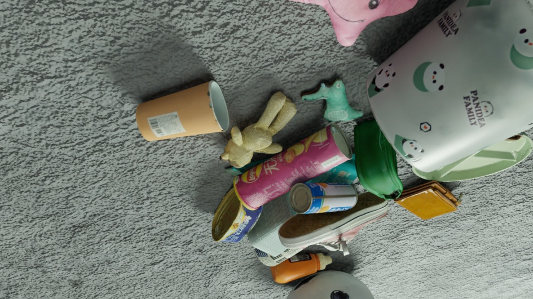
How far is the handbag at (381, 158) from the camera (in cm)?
91.8
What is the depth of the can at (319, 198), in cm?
92.3
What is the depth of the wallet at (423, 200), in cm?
113.8
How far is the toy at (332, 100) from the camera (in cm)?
85.5
